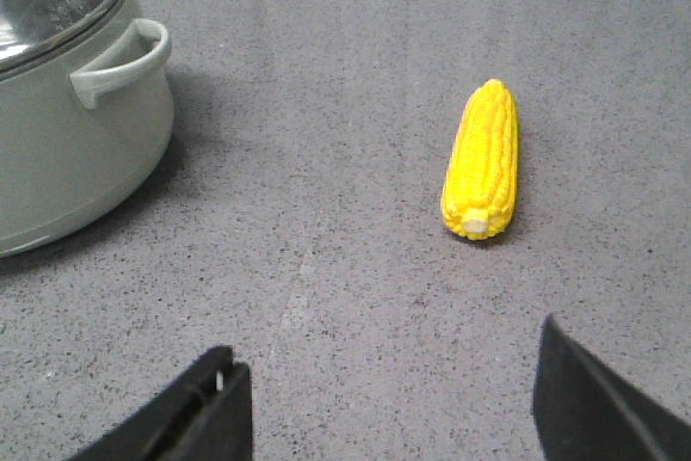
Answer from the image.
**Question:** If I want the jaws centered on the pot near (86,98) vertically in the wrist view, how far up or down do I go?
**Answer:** Up: 1.6 cm.

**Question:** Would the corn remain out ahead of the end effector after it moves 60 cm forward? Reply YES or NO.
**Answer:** NO.

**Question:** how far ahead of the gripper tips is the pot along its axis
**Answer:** 25.6 cm.

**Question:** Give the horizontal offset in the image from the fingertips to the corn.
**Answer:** Right: 6.2 cm.

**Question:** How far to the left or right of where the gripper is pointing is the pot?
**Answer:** Left: 17.8 cm.

